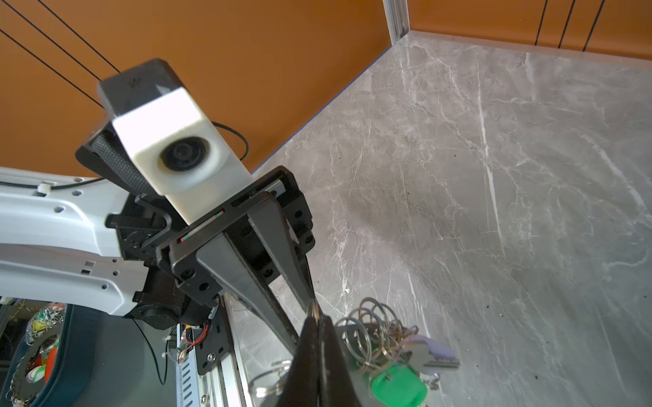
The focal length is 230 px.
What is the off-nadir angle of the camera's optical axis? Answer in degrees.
41
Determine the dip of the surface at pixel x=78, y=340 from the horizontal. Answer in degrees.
77
